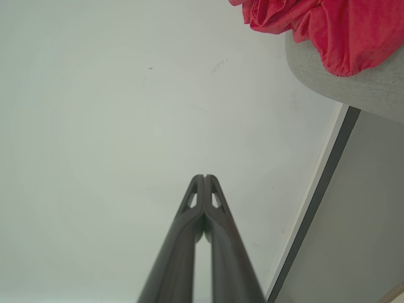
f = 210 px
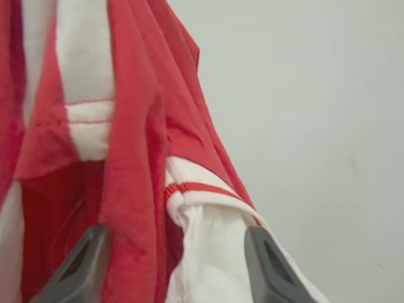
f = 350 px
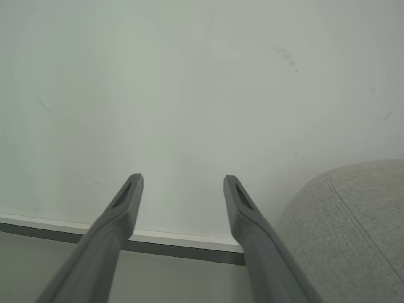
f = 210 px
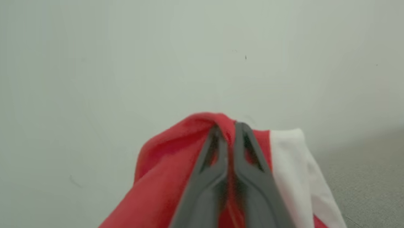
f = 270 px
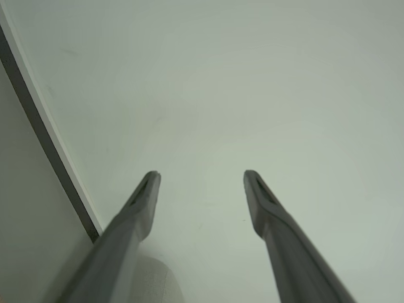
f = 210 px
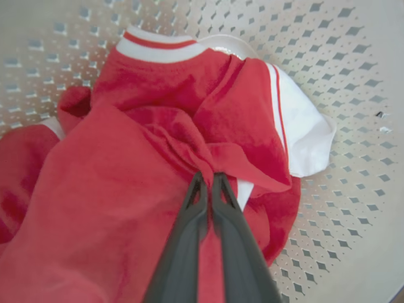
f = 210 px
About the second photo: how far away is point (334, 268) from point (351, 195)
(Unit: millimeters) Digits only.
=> 159
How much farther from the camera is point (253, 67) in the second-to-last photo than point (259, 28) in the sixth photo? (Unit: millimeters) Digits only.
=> 374
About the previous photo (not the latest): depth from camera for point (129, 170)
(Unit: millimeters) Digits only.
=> 646
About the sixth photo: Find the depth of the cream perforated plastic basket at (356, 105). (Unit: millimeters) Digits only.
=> 142
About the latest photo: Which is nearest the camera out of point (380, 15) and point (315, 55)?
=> point (380, 15)
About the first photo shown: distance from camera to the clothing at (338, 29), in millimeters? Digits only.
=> 179
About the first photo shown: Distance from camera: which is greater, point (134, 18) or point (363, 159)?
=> point (363, 159)
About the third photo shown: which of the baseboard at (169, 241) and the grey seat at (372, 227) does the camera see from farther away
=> baseboard
